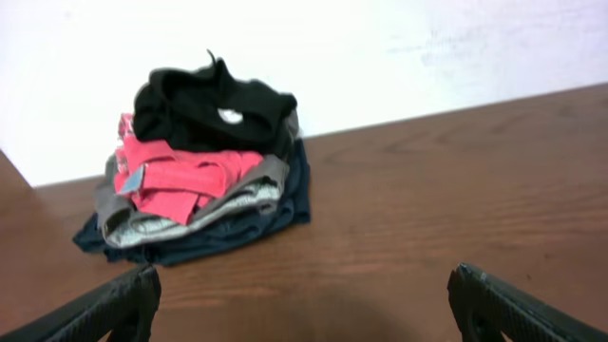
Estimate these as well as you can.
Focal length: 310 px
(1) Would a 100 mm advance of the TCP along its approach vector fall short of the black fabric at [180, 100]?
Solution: Yes.
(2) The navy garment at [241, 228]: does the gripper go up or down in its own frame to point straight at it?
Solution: Move down.
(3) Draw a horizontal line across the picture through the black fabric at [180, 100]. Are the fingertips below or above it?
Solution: The fingertips appear below the black fabric at [180, 100] in the picture.
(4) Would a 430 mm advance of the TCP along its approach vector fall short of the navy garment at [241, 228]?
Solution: No.
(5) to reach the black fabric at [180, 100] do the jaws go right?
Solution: No.
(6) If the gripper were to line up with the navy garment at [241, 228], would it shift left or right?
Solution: From what I can see, left.
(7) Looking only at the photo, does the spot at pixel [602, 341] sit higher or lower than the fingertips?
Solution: The spot at pixel [602, 341] is lower in the photo.
